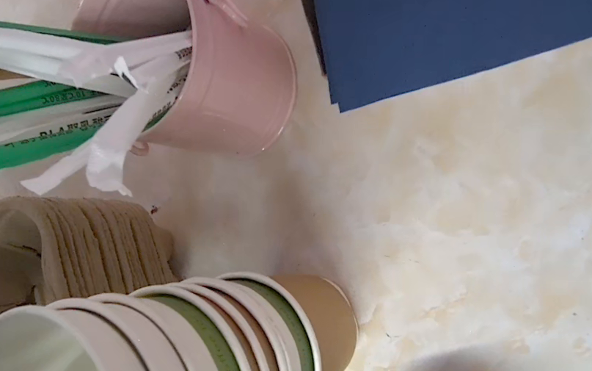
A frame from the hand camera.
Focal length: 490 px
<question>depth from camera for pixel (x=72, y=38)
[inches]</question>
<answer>It's 10.9 inches away.</answer>
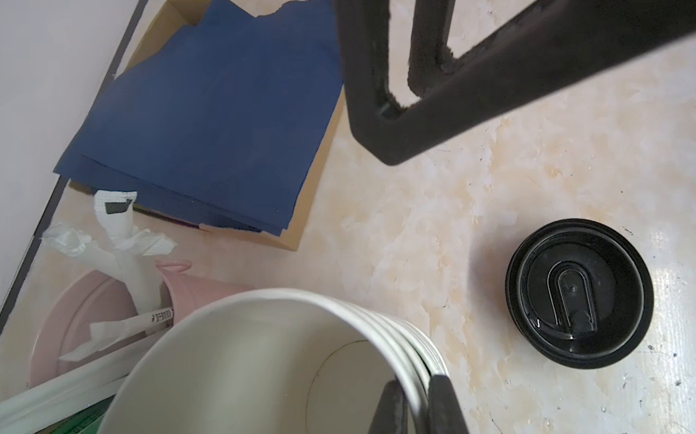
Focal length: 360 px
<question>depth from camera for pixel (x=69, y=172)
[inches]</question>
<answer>It's 14.4 inches away.</answer>
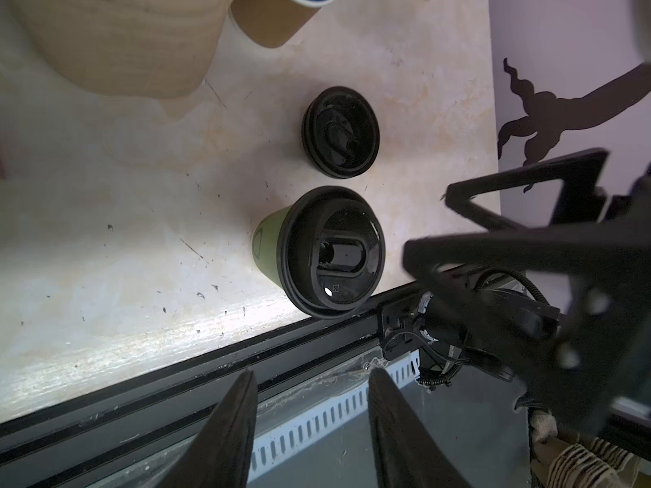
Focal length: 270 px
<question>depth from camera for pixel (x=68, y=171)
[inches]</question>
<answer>It's 7.6 inches away.</answer>
